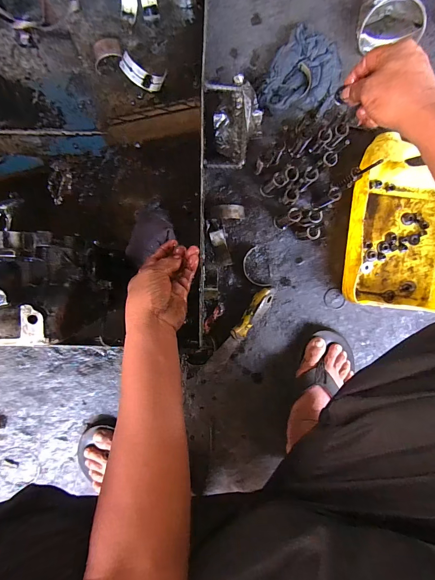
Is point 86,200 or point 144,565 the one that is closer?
point 144,565

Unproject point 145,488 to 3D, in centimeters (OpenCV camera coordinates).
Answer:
(-6.3, 17.5, 26.5)

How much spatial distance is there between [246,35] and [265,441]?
0.734m

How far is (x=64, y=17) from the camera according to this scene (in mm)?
500

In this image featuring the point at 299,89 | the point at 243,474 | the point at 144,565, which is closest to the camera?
the point at 144,565

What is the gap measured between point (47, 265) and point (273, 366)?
1.299 feet

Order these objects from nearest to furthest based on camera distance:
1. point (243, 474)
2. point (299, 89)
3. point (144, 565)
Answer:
point (144, 565) < point (299, 89) < point (243, 474)

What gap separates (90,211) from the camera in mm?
521

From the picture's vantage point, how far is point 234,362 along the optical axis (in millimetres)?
561

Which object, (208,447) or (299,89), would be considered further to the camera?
(208,447)

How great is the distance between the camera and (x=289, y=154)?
53.9 cm

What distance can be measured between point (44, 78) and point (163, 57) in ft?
0.657

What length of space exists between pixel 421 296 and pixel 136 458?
54.7 centimetres

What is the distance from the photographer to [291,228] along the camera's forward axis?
1.797ft

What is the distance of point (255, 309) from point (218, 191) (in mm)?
218

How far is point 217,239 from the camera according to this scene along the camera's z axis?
1.751 ft

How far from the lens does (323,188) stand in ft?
1.773

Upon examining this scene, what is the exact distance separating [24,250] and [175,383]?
0.708 feet

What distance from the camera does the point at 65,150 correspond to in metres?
0.516

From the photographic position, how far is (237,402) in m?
0.573

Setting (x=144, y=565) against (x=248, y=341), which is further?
(x=248, y=341)

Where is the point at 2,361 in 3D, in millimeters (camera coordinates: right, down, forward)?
(-386, 128, 540)

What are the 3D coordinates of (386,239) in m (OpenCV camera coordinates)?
(0.307, -0.091, 0.546)
